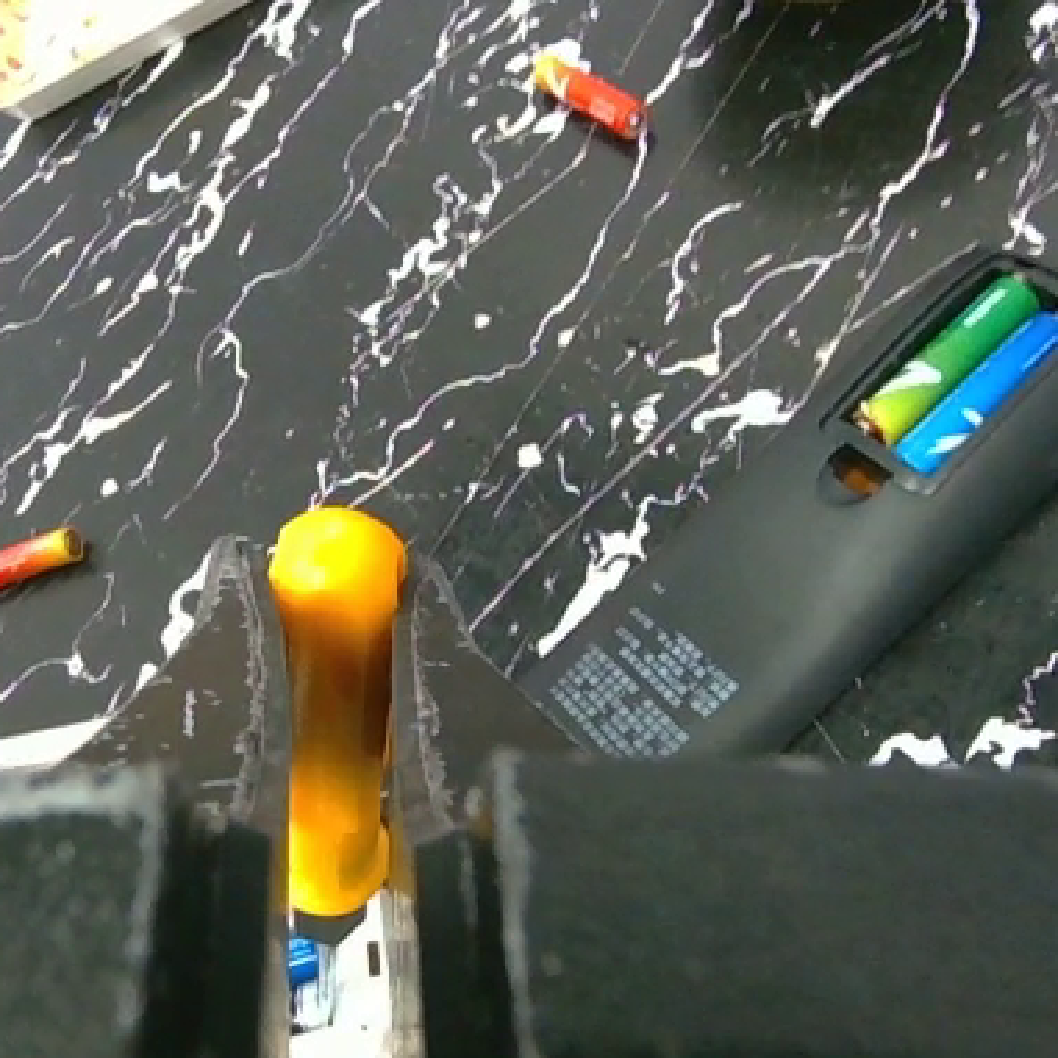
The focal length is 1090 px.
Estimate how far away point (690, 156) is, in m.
0.303
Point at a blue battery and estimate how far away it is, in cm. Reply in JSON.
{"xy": [948, 426], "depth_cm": 21.3}
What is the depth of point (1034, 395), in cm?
21.0
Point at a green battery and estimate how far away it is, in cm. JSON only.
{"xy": [998, 315], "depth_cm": 22.0}
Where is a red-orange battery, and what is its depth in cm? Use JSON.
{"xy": [54, 551], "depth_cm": 32.0}
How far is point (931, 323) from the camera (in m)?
0.224
